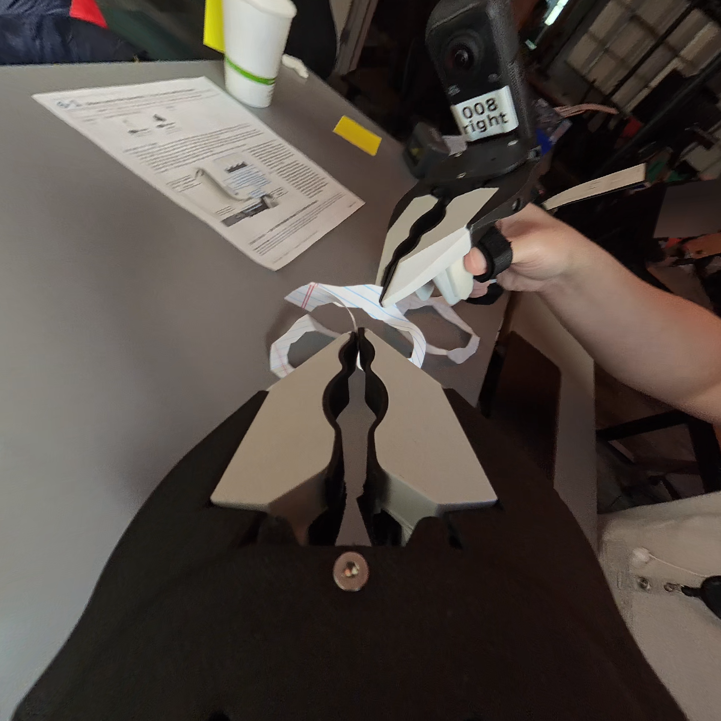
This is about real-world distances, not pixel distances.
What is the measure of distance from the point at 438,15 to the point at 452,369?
281 mm

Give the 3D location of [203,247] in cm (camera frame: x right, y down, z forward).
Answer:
(-14.9, -10.7, 28.8)

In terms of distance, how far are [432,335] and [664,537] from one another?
0.290 metres

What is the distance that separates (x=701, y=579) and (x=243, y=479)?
0.377 m

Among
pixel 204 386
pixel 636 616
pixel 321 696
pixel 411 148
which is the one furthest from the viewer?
pixel 411 148

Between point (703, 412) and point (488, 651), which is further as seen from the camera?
point (703, 412)

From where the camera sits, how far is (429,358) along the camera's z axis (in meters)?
0.343

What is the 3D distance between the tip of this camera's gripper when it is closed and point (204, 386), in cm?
14.4

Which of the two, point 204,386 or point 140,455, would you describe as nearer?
point 140,455

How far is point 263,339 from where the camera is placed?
0.268 meters

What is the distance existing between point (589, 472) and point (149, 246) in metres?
0.527

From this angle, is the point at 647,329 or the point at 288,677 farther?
the point at 647,329

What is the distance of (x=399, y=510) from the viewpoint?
0.233 ft

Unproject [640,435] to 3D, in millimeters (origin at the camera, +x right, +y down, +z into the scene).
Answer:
(2240, 599, 2417)

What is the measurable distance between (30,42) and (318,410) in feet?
2.601

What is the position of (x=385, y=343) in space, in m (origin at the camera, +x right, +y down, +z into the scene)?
(0.010, -0.007, 0.120)

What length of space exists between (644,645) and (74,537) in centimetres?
40.8

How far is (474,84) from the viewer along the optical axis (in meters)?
0.194

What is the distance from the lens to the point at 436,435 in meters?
0.080

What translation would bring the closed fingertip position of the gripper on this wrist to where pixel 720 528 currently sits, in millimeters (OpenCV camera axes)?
(310, 158, 107)

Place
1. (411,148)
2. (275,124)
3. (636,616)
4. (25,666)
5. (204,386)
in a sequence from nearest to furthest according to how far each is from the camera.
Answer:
1. (25,666)
2. (204,386)
3. (636,616)
4. (275,124)
5. (411,148)

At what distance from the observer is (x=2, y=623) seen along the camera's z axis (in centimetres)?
14.1

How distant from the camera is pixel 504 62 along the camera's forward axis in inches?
7.00

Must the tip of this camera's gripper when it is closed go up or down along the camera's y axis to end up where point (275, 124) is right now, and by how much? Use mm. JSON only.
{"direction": "up", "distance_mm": 331}

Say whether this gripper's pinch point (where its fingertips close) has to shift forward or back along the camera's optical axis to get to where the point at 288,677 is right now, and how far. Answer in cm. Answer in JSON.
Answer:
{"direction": "back", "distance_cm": 11.3}

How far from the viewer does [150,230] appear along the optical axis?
27.3 centimetres

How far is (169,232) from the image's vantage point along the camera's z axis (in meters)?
0.280
